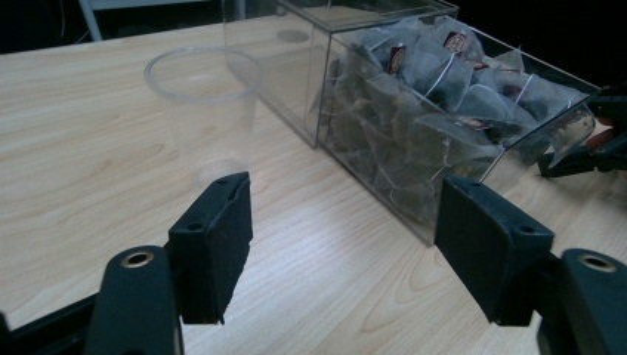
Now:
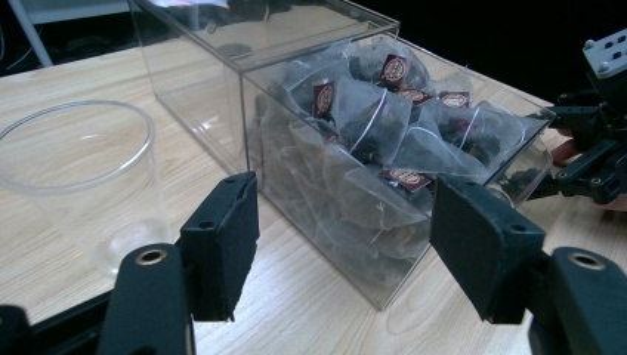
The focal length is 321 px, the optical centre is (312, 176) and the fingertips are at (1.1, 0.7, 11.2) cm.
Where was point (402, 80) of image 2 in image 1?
[462, 54]
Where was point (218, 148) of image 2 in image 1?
[285, 110]
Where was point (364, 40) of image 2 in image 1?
[429, 19]
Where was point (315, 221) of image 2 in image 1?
[377, 167]
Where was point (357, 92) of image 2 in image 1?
[427, 55]
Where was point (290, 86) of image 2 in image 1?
[371, 46]
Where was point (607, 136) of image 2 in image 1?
out of view
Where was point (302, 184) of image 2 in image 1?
[370, 133]
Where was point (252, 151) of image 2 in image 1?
[324, 108]
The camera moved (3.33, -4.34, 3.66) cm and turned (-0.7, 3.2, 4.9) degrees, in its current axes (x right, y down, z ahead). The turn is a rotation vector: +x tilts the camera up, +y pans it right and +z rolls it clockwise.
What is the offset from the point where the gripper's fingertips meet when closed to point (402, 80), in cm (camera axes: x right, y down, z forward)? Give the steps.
Same point in image 1: (462, 54)
Lens distortion: small
Corrected for the turn = (462, 54) rotated by (0.7, -3.2, -4.9) degrees = (431, 41)
Shift in y = 41 - 80 = -39 px
Pixels from centre = 41 - 176 = -135 px
Depth = (focal length * move down - pixels from centre * move ahead) / shift = (321 * (-4.34) - (-135) * 3.66) / (-39) = (-1393.14 - (-494.1)) / (-39) = -899.04 / (-39) = 23.1 cm
Right of the camera = (x - centre x) * depth / focal length = (402 - 312) * 23.1 / 321 = 6.5 cm
Down from the camera = (y - centre y) * depth / focal length = (80 - 176) * 23.1 / 321 = -6.9 cm
Offset = (right, down, depth) - fingertips = (6.5, -6.9, 23.1) - (1.1, 0.7, 11.2) = (5.4, -7.6, 11.9) cm
Between the fingers? no
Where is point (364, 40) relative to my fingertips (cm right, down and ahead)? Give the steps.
Same point in image 1: (429, 19)
Lens distortion: small
Corrected for the turn = (429, 19) rotated by (0.7, -3.2, -4.9) degrees = (396, 8)
Shift in x = 396 - 364 = 32 px
Pixels from centre = 396 - 312 = 84 px
Depth = (focal length * move right - pixels from centre * move ahead) / shift = (321 * 3.33 - 84 * 3.66) / 32 = (1068.93 - 307.44) / 32 = 761.49 / 32 = 23.8 cm
Right of the camera = (x - centre x) * depth / focal length = (364 - 312) * 23.8 / 321 = 3.9 cm
Down from the camera = (y - centre y) * depth / focal length = (40 - 176) * 23.8 / 321 = -10.1 cm
Offset = (right, down, depth) - fingertips = (3.9, -10.1, 23.8) - (1.1, 0.7, 11.2) = (2.8, -10.8, 12.6) cm
Between the fingers? no
